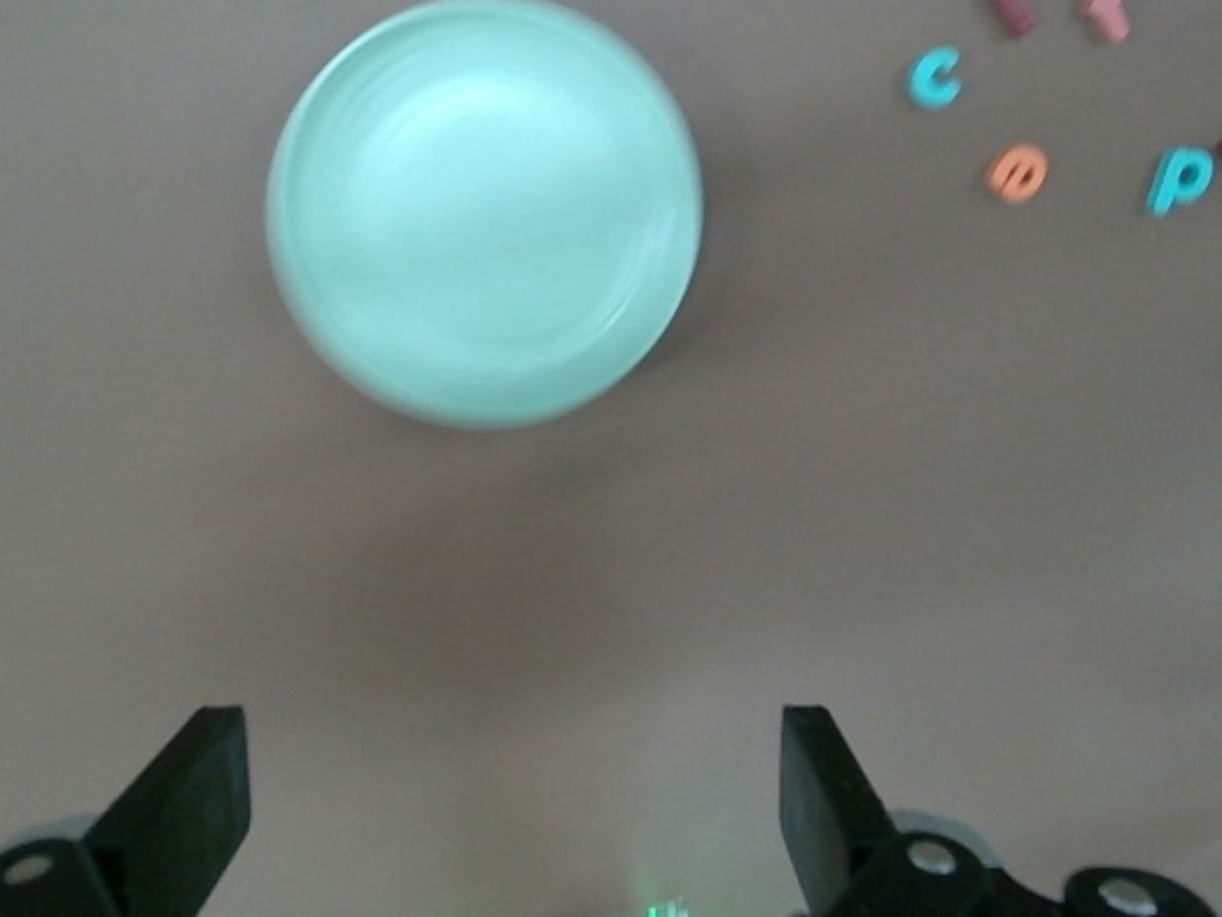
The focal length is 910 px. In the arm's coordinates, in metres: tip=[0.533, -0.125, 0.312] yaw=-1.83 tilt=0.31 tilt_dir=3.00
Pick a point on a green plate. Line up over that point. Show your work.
Green plate: at (488, 213)
Where the gripper would land: (527, 272)
Error right in the image ≈ -0.018 m
Error up in the image ≈ 0.030 m
Image right, in the arm's axes = (cos(yaw), sin(yaw)) = (cos(-1.83), sin(-1.83)) = (-0.256, -0.967)
Image up, in the arm's axes = (-sin(yaw), cos(yaw)) = (0.967, -0.256)
Move = error right * image right + error up * image up = -0.018 * (-0.256, -0.967) + 0.030 * (0.967, -0.256) = (0.034, 0.010) m
Target = tip + move = (0.533, -0.125) + (0.034, 0.010) = (0.567, -0.115) m
Distance to move = sqrt(0.034^2 + 0.010^2) = 0.035 m
Lined up before moving (within 0.02 m)? 0.035 >= 0.02, so no
